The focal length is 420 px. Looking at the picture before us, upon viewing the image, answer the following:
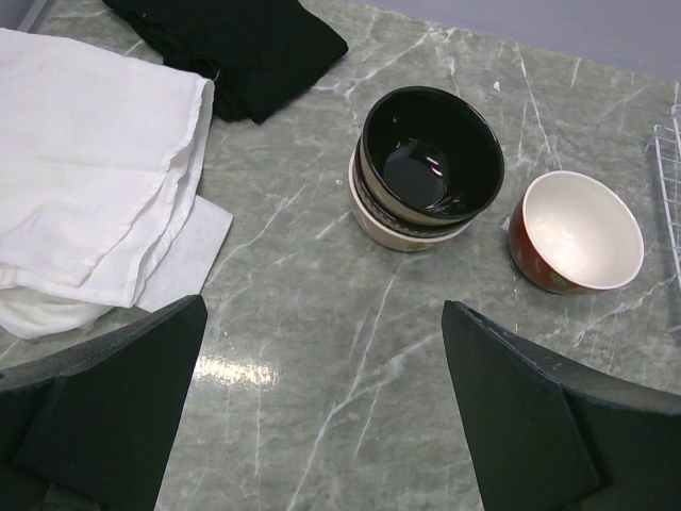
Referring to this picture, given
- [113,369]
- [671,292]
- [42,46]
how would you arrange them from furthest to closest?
[671,292]
[42,46]
[113,369]

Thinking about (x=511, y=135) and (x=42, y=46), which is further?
(x=511, y=135)

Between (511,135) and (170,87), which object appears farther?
(511,135)

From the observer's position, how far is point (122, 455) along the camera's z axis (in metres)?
0.095

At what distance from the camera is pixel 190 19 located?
1.399 feet

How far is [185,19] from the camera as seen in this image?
1.395 feet

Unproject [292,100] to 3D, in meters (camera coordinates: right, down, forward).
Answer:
(-0.050, -0.167, 0.440)

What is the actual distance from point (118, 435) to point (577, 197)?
423 mm

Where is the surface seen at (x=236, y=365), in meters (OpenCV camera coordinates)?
(-0.080, 0.084, 0.326)

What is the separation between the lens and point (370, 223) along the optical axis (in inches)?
13.16

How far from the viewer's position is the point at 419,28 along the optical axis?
0.523m

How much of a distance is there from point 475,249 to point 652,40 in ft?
1.318

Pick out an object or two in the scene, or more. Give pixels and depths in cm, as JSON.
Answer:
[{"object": "black cloth", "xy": [234, 48], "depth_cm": 41.8}, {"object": "folded white cloth", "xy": [85, 160], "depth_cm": 33.7}]

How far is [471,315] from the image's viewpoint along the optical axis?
0.401 feet

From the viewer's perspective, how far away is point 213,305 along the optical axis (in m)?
0.341

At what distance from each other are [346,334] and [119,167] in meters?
0.232

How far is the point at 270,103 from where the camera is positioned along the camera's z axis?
41.8 cm

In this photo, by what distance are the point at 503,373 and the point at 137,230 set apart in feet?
0.999
